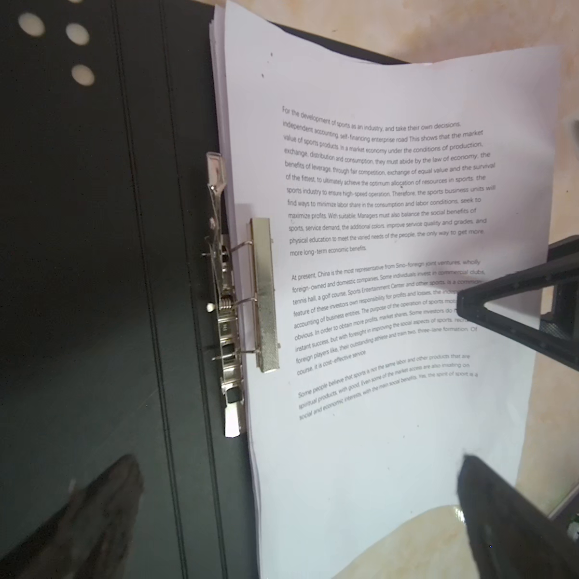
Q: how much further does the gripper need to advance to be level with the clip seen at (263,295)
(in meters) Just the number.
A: 0.076
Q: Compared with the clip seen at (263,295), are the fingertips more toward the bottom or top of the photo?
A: Bottom.
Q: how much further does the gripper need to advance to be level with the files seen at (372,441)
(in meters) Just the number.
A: 0.097
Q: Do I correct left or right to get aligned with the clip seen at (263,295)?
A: left
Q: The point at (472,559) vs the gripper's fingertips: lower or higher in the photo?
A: Lower.
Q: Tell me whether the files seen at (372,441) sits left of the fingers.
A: Nope.
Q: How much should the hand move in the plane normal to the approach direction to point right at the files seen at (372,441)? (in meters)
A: 0.055 right and 0.103 down
